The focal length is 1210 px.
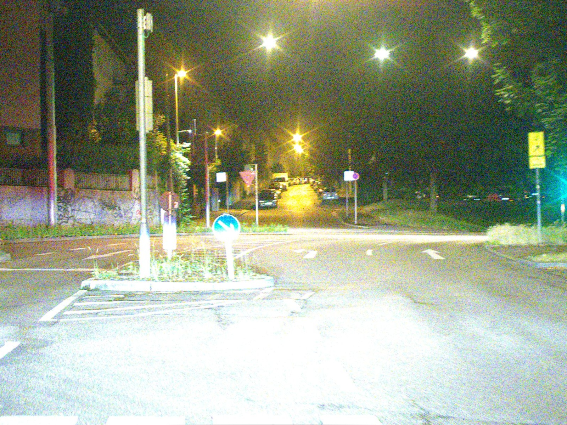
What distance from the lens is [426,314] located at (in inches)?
576

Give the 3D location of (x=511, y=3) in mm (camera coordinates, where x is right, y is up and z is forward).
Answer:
(4516, 4112, 24084)

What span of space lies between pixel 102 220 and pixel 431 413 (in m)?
42.3

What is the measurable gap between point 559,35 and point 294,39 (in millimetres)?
27942

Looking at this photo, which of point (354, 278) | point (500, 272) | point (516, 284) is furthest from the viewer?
point (500, 272)

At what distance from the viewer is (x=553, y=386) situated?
9463mm

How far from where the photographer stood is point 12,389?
921 cm

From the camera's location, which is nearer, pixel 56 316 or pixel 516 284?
pixel 56 316

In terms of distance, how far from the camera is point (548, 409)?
8667mm

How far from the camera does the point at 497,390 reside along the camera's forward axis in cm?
928

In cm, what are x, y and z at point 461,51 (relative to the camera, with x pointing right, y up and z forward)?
(1060, 954, 7257)

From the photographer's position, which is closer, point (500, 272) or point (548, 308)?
point (548, 308)

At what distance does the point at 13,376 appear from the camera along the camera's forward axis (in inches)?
387

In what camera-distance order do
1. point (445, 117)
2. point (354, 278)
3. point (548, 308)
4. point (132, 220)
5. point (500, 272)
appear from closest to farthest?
point (548, 308) < point (354, 278) < point (500, 272) < point (132, 220) < point (445, 117)

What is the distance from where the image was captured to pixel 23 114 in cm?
5121

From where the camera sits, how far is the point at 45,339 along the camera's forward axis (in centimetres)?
1227

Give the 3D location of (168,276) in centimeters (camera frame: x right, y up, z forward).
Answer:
(-184, -101, 1939)

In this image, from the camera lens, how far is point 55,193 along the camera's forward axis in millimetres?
48055

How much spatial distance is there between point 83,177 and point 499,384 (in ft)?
134

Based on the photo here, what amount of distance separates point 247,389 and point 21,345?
129 inches

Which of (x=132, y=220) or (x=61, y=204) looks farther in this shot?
(x=132, y=220)

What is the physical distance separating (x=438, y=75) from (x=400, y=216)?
865cm

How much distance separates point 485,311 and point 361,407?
22.2ft
